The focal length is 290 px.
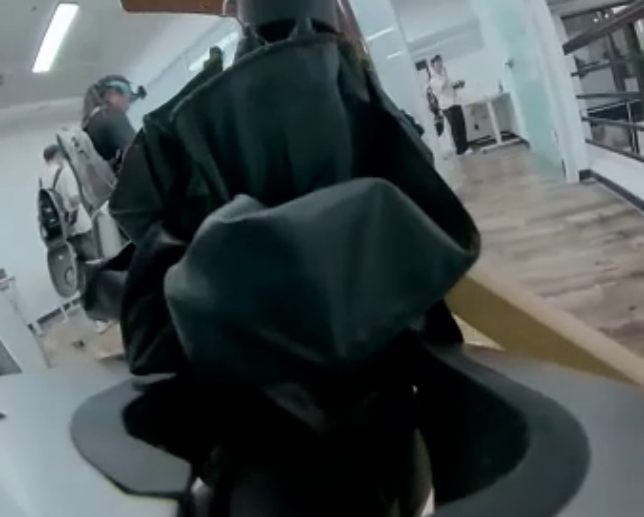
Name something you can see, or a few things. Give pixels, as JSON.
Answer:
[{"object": "black folded fabric umbrella", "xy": [296, 237]}]

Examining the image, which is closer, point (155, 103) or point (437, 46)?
point (155, 103)

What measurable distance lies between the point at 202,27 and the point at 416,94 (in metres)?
2.370

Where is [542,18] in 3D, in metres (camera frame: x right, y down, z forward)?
(1.543, -1.542, 1.226)

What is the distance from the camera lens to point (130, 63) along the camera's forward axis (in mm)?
2846

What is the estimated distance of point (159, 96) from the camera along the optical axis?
2985 millimetres

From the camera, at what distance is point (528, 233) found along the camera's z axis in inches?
56.24

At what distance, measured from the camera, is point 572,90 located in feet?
4.550

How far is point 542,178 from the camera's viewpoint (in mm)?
2017

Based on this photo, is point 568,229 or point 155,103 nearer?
point 568,229

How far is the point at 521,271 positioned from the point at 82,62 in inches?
197.55

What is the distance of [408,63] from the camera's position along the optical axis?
5.942 feet

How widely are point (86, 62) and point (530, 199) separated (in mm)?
5197

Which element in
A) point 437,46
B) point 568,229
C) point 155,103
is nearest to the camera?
point 568,229

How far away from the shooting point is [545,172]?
2096mm

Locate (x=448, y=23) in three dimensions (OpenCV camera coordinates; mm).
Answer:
(2004, -3499, 3257)

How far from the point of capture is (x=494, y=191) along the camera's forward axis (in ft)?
7.274

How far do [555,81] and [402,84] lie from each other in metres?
1.136
